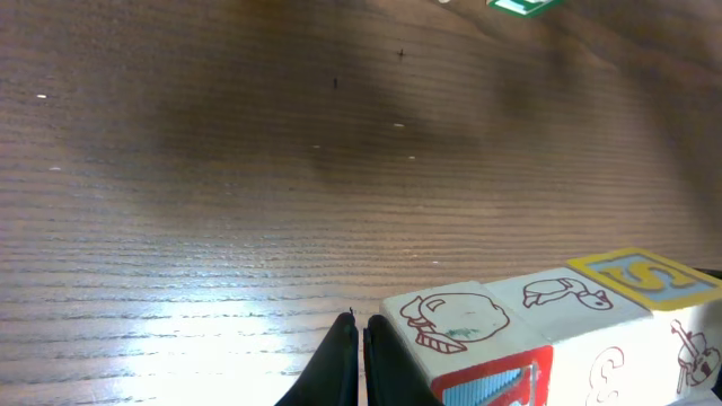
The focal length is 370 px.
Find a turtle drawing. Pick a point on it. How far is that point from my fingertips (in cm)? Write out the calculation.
Where the fingertips would meet: at (359, 333), depth ≈ 9.5 cm
Turtle drawing: at (457, 319), depth ≈ 8.4 cm
Forward = object depth - fingertip depth = 8.4 - 9.5 = -1.1 cm
Right of the fingertips ≈ 2.3 cm
Down from the fingertips ≈ -0.7 cm
Straight-line distance = √(forward² + right² + down²) = √((-1.1)² + 2.3² + (-0.7)²) = 2.6 cm
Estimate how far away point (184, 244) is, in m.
0.155
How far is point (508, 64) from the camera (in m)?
0.206
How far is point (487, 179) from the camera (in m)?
0.208
